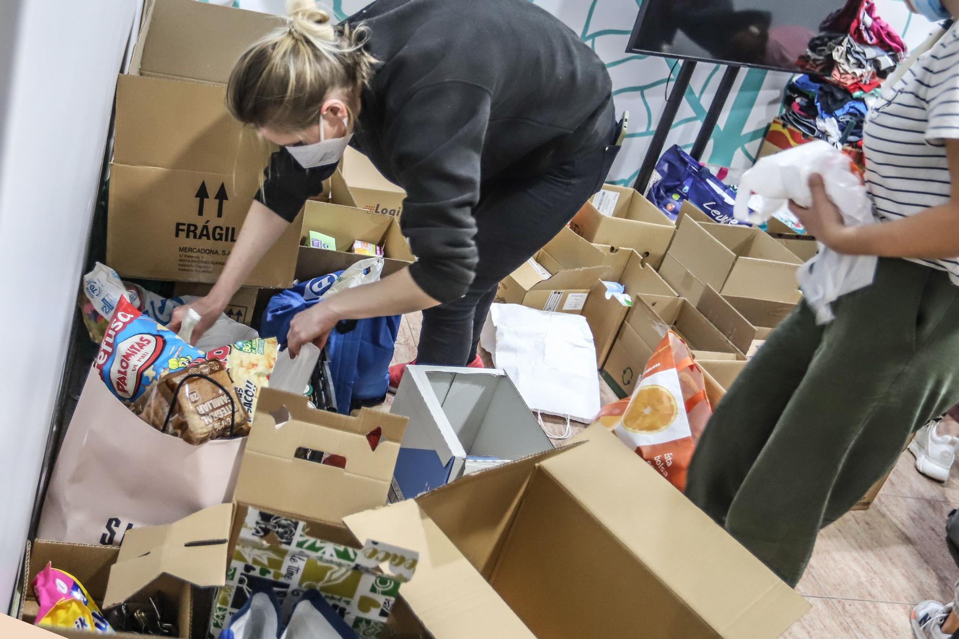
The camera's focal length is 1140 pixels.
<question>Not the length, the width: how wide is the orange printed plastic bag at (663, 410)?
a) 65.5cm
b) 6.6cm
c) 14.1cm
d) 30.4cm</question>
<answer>d</answer>
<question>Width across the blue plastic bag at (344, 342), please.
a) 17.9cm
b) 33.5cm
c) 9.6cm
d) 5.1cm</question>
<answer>b</answer>
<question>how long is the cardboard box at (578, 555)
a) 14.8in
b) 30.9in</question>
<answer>b</answer>
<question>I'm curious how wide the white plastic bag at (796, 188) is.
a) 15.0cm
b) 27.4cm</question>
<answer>b</answer>
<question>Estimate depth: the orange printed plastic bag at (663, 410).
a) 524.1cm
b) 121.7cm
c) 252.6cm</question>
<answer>c</answer>
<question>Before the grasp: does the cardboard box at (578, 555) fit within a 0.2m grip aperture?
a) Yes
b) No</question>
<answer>b</answer>
